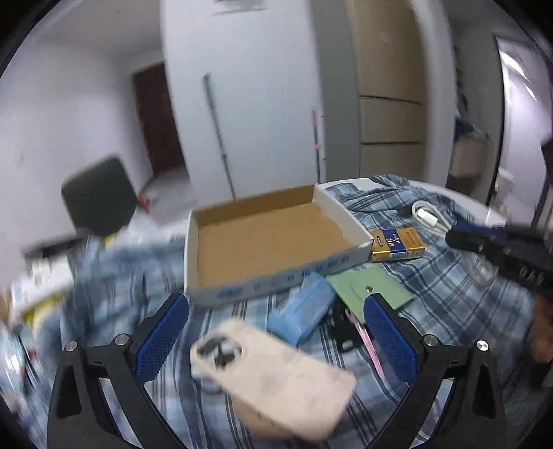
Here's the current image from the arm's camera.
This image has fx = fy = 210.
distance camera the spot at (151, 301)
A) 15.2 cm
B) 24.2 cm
B

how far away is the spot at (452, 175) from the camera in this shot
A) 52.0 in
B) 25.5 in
A

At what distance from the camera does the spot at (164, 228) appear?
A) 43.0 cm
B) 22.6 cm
A

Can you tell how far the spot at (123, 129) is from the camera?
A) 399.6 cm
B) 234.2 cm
B

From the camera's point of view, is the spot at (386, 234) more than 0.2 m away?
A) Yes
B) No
A

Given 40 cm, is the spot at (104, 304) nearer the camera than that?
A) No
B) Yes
B

